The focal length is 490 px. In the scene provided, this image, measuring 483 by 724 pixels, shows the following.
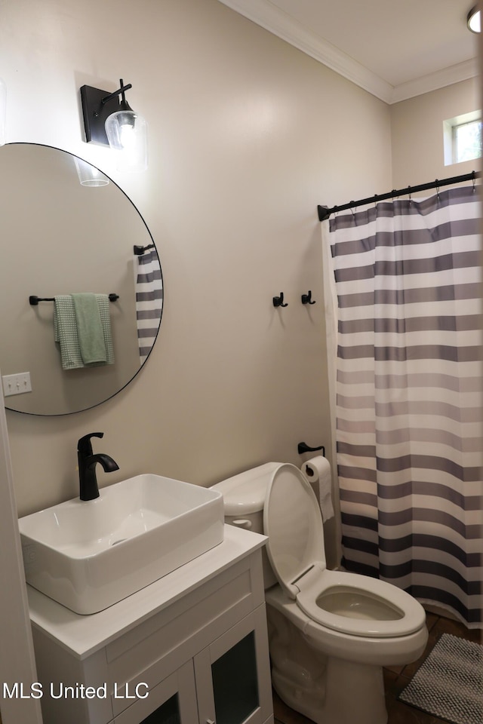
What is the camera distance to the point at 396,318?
2.25 m

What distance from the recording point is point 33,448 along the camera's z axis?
1435mm

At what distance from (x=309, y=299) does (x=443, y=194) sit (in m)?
0.75

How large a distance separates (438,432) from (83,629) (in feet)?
5.57

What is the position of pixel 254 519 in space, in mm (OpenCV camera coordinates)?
(48, 567, 1768)

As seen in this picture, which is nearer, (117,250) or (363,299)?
(117,250)

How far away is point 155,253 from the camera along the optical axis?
5.71ft

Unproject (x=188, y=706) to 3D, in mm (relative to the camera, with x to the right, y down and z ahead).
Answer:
(-140, 907, 1291)

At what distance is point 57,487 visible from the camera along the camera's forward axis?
1.49 m

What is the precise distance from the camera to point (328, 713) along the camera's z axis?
174cm

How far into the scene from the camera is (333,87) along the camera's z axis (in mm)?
2621

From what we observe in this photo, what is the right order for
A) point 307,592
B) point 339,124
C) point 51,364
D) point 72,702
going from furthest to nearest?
point 339,124
point 307,592
point 51,364
point 72,702

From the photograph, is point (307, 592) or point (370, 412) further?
point (370, 412)

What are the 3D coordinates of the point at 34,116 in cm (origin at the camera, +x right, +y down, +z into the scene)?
(-60, -71, 142)

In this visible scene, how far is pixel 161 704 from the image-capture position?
4.02ft

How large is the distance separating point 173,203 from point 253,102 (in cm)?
70

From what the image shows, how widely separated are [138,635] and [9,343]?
841 mm

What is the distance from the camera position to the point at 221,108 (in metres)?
2.00

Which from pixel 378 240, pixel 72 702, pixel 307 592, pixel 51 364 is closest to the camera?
pixel 72 702

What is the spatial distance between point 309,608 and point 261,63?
224 cm

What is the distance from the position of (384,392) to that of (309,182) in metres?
1.10

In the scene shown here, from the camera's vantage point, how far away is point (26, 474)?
4.66 ft
